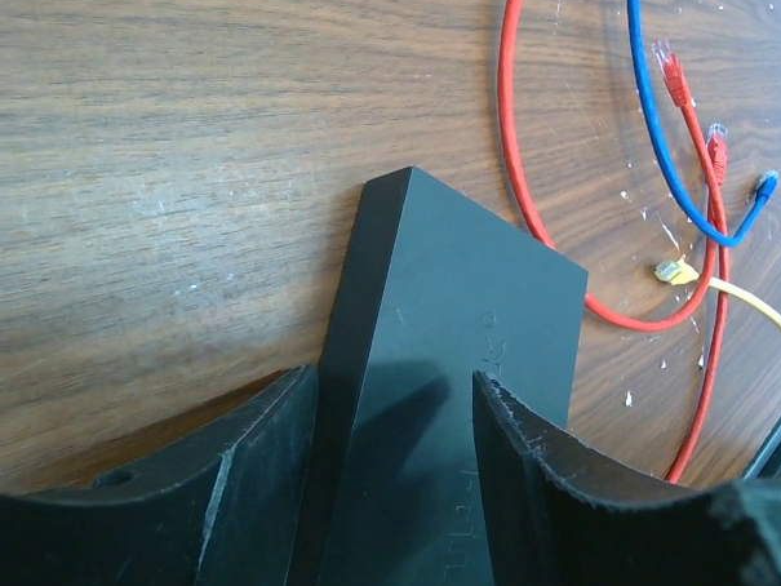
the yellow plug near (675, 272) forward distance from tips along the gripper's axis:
0.129 meters
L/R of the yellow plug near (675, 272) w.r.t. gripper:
right
